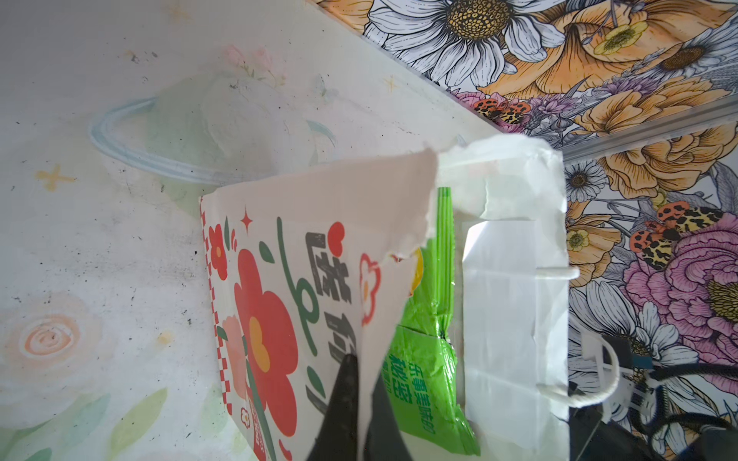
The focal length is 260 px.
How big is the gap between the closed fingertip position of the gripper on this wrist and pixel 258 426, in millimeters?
138

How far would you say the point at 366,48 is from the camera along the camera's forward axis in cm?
46.4

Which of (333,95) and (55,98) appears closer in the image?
(55,98)

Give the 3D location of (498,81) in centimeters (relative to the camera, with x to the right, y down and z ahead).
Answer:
(30.2, -28.5, 56.2)

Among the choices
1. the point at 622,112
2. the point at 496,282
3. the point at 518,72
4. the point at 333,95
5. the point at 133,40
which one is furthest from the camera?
the point at 622,112

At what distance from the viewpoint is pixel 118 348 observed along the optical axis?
9.64 inches

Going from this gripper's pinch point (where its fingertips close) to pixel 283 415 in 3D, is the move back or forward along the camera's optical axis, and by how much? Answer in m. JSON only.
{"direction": "forward", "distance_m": 0.052}

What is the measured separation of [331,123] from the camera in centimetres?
40.4

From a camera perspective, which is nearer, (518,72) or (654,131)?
(518,72)

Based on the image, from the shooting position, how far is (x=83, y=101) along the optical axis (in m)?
0.25

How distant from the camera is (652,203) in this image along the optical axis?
0.64 metres

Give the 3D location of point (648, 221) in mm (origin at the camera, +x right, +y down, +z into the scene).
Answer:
(709, -1, 636)

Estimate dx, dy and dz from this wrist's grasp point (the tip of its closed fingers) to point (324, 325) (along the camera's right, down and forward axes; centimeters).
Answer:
(-1.3, -1.1, 1.2)

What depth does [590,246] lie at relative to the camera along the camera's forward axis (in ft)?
2.36

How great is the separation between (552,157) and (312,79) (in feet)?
1.11

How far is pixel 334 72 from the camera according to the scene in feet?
1.38

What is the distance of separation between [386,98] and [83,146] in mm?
413

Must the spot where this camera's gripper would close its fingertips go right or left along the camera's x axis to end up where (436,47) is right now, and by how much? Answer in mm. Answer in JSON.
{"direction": "right", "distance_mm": 149}

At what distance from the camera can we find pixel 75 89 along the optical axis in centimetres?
25.2

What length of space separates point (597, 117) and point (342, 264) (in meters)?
0.85

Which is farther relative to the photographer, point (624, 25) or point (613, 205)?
point (613, 205)

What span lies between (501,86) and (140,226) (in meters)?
0.69

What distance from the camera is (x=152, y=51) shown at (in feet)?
0.95

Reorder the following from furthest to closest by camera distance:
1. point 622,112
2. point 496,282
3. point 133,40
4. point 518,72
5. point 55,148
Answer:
point 622,112 > point 518,72 > point 133,40 > point 55,148 > point 496,282

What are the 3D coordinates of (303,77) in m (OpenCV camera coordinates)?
(-0.084, -0.202, 0.389)

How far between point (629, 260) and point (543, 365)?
70.1 centimetres

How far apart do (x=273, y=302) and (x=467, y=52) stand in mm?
560
